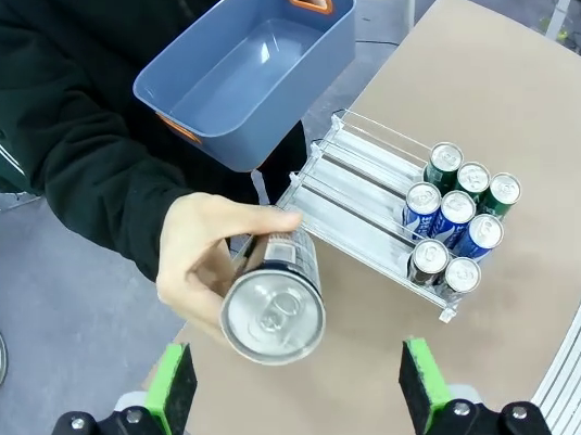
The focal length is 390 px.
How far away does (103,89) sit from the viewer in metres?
0.510

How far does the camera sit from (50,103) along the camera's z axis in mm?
425

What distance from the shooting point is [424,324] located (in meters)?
0.617

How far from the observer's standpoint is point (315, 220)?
0.716 m

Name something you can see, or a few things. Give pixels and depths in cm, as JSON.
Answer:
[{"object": "tan table", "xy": [525, 106], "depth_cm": 71.6}]

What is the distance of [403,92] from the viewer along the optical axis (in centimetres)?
78.1

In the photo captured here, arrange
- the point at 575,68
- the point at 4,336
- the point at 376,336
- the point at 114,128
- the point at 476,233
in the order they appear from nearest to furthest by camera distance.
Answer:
the point at 114,128, the point at 476,233, the point at 376,336, the point at 575,68, the point at 4,336

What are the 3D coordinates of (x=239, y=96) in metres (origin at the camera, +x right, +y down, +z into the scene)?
(-0.074, -0.175, 0.541)

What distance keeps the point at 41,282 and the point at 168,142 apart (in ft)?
5.768

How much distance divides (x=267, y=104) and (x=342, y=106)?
1533 millimetres

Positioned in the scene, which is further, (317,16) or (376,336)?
(376,336)

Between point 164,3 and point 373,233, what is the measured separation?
0.518 metres

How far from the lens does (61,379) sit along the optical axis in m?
1.625

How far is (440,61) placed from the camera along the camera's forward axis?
2.605 feet

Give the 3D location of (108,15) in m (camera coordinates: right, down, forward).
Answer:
(-0.254, -0.281, 0.451)

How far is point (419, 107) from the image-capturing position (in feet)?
2.498

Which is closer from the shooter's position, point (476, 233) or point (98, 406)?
point (476, 233)

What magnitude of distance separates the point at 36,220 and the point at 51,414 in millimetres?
1134
